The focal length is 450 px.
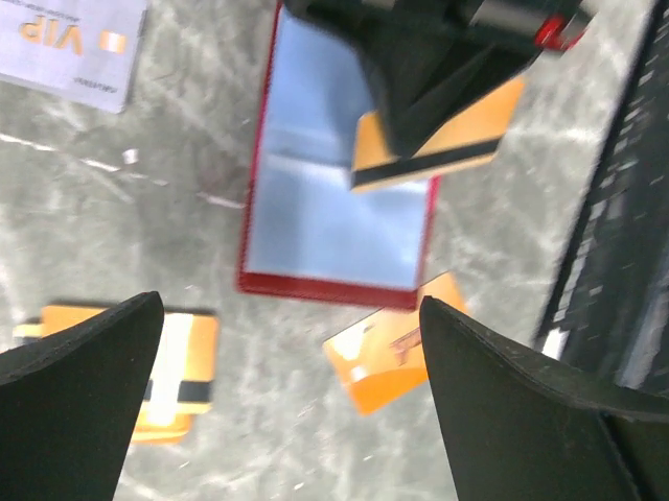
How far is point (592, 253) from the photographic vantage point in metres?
0.29

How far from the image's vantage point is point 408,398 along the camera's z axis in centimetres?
27.4

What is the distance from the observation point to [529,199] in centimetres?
27.5

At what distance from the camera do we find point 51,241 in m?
0.22

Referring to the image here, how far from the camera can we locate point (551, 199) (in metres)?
0.28

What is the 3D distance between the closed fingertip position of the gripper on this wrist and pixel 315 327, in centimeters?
10.9

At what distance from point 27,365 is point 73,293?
15.9 centimetres

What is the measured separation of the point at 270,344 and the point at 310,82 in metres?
0.14

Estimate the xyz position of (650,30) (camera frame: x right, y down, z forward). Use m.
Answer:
(0.187, -0.131, 0.278)

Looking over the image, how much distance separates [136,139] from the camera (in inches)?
8.66

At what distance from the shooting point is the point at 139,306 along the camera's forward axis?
5.02 inches

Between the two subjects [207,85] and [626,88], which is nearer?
[207,85]

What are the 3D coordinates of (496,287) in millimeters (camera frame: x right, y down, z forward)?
(97, 22, 278)

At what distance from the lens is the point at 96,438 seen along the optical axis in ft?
0.34

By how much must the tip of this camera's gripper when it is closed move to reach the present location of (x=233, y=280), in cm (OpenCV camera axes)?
(-4.0, -0.2, 9.2)

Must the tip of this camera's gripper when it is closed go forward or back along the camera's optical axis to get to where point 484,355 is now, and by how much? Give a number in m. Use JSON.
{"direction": "back", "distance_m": 0.050}

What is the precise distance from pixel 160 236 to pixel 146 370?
0.11 m

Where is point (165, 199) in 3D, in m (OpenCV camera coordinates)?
(-0.087, -0.026, 0.227)

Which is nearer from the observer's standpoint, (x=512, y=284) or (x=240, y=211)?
(x=240, y=211)

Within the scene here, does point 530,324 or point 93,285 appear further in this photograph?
point 530,324

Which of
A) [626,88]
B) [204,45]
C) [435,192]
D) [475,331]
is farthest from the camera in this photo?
[626,88]

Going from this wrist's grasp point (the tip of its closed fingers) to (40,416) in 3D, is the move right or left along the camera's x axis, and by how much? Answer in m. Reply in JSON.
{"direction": "left", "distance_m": 0.040}

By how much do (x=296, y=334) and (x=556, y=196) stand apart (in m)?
0.18

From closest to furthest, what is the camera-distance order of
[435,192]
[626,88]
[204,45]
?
[204,45] → [435,192] → [626,88]

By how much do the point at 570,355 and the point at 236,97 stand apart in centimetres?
25.6

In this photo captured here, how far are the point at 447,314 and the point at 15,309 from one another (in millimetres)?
213

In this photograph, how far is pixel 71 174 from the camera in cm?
21.5
